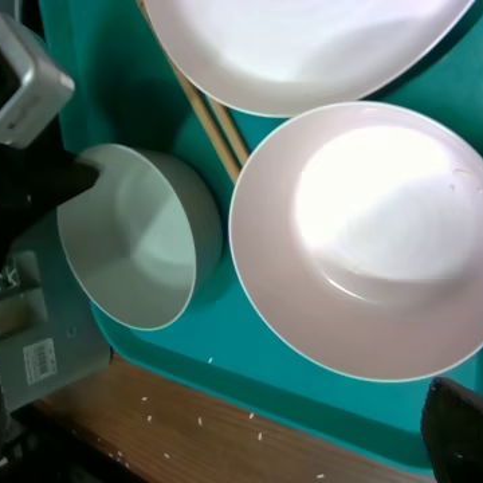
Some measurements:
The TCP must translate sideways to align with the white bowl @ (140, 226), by 2.2 in left.
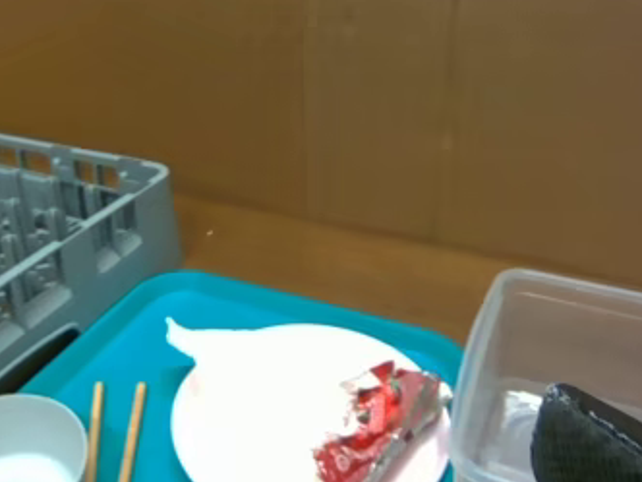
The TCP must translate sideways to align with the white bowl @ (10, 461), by 5.9 in left.
